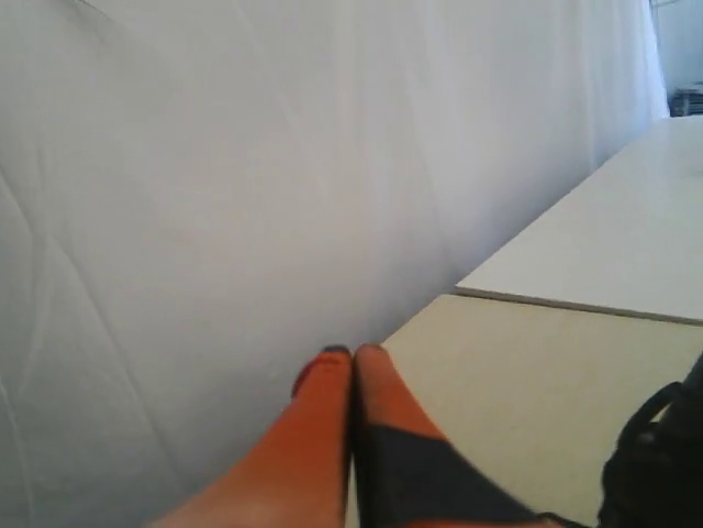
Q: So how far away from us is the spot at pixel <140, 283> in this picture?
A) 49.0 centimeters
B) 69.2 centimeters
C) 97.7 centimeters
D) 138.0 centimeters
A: B)
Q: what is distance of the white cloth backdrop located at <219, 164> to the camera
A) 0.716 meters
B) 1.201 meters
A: A)
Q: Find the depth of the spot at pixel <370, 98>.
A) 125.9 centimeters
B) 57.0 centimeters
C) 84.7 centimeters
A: C)
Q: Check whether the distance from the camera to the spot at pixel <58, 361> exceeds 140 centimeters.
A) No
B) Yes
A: A)
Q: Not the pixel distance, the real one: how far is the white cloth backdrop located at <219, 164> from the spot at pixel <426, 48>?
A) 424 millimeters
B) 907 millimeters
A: A)
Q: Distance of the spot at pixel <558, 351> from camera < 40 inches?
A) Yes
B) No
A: A)
